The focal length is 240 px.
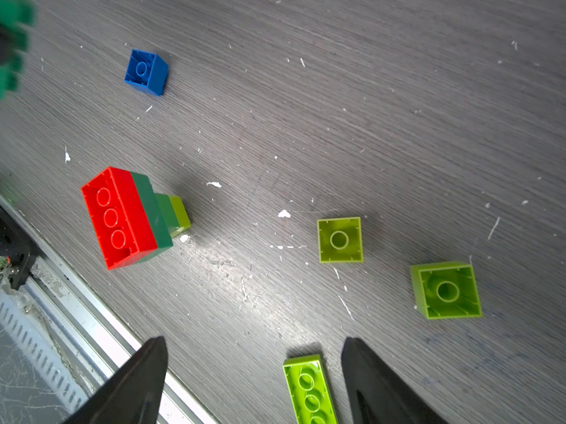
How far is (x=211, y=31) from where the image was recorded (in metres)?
0.235

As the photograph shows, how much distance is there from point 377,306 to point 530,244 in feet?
0.358

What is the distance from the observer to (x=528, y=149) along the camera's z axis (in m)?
0.186

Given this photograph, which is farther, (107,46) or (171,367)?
(107,46)

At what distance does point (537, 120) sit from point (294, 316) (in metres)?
0.223

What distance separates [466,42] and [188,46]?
244mm

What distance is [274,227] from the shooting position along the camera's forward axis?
0.717ft

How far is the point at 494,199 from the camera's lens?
0.189 meters

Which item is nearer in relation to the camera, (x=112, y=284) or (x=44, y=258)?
(x=112, y=284)

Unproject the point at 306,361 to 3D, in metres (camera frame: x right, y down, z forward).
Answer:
(0.018, 0.114, 0.197)

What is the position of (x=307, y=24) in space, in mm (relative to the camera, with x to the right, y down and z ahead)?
(21, -156, 217)

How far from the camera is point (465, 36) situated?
0.639 feet

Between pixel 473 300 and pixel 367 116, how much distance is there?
0.144 metres

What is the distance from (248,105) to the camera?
226 mm

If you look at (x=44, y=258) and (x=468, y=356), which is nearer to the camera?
(x=468, y=356)

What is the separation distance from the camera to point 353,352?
0.094m

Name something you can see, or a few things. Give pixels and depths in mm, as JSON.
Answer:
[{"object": "lime oblong brick", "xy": [309, 389], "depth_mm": 197}]

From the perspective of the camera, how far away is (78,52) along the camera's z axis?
0.884 feet
